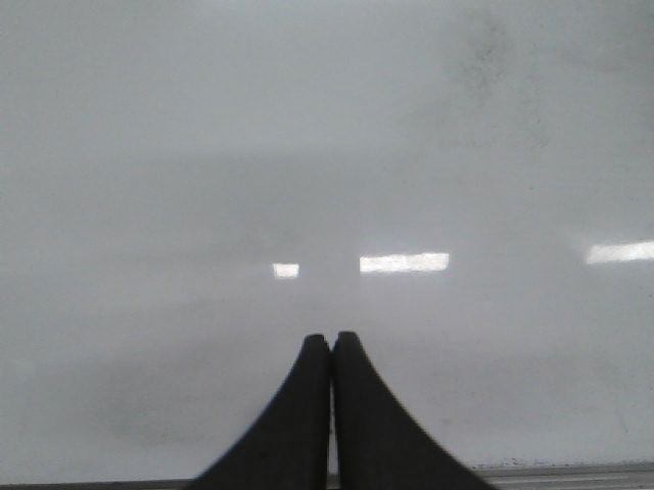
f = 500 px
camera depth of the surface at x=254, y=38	178mm
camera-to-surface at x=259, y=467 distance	66mm
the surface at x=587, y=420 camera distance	180mm
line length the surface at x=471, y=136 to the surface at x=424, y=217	34mm
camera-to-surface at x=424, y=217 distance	183mm
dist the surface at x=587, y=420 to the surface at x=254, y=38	180mm
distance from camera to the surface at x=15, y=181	178mm
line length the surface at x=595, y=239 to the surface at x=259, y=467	160mm
